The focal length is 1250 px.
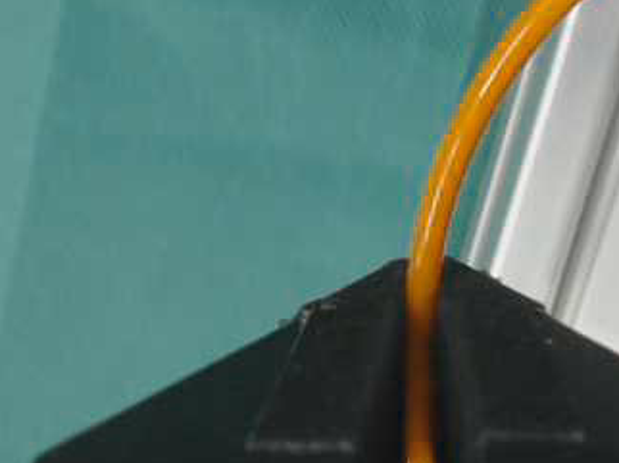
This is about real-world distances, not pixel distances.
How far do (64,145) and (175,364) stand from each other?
51 millimetres

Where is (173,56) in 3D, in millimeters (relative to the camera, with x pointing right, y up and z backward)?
(-26, 34, -248)

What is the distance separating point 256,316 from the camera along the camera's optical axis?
0.862ft

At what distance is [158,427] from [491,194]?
0.162 m

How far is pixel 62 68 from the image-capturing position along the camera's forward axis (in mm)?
249

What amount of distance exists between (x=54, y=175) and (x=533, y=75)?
0.097 metres

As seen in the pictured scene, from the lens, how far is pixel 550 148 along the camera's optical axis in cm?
22.5

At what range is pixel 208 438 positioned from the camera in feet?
0.296

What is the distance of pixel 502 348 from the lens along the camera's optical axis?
0.366 feet

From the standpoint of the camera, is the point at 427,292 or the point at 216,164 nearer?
the point at 427,292

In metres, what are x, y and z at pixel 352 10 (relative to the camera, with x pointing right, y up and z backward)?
(0.008, 0.043, -0.245)

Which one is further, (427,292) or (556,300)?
(556,300)

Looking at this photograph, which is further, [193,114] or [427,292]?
[193,114]

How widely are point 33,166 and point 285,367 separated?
0.517ft

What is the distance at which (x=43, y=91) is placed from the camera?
250mm

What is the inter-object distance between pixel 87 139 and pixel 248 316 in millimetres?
49

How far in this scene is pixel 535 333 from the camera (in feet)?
0.381

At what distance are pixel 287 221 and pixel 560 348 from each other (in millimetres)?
149

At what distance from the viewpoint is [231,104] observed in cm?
25.0

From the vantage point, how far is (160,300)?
26.2 cm

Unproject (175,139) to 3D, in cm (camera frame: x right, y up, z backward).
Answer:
(-2.6, 1.8, -25.2)
